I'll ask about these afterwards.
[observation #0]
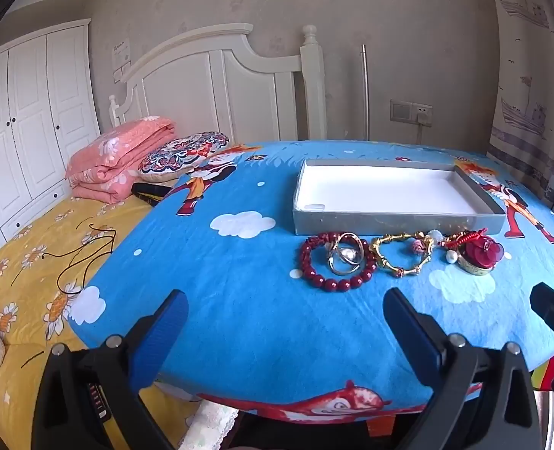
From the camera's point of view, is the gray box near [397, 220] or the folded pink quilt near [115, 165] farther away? folded pink quilt
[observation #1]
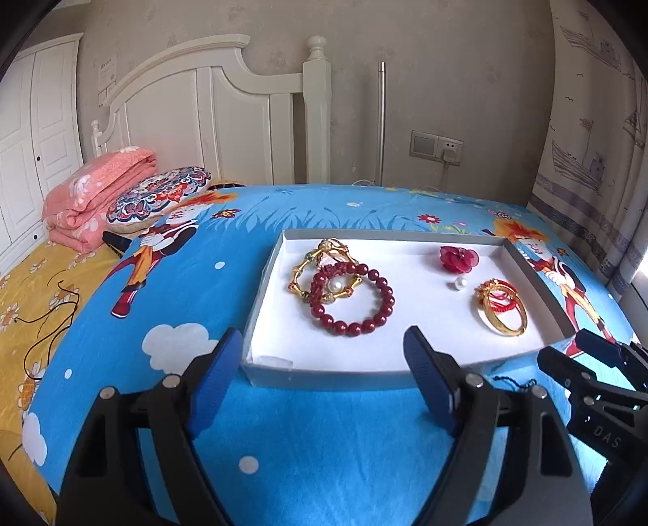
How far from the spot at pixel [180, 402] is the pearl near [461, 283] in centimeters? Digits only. 25.8
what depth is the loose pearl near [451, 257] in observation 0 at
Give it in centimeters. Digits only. 19.1
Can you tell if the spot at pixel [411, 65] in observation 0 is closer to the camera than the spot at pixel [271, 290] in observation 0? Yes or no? No.
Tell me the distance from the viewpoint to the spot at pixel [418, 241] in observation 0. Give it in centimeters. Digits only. 20.6
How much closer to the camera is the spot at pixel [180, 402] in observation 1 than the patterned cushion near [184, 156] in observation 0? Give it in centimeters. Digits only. 64.7
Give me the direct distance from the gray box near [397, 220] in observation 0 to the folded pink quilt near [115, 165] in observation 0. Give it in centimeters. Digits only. 105.8
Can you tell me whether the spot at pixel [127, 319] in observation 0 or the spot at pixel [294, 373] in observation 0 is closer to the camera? spot at pixel [294, 373] in observation 0
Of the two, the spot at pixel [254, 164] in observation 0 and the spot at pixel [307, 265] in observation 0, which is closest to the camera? spot at pixel [307, 265] in observation 0
